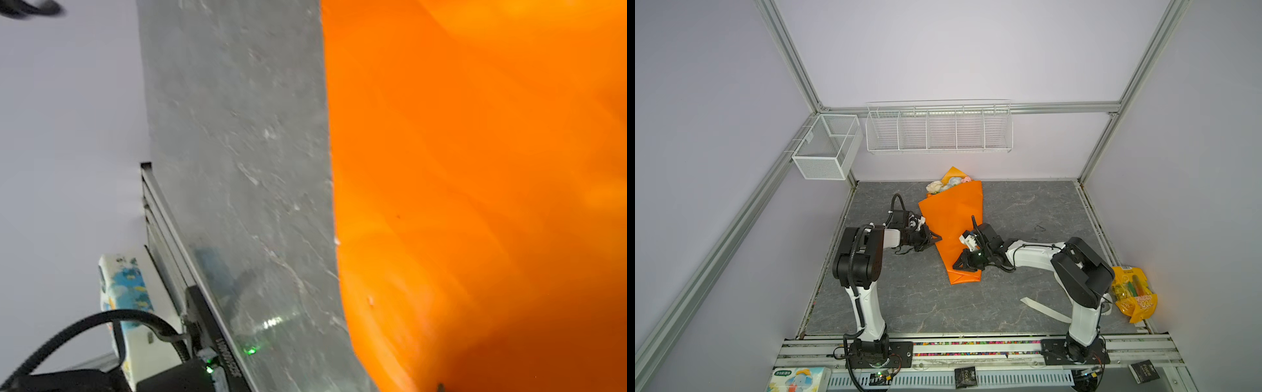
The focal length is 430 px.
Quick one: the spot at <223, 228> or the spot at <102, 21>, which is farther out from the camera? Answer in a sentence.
It would be the spot at <102, 21>.
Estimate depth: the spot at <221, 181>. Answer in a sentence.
I'd say 336 millimeters.
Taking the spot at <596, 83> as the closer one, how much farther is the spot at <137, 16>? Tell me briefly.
by 478 millimeters
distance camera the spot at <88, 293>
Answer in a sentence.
It's about 699 millimeters away.
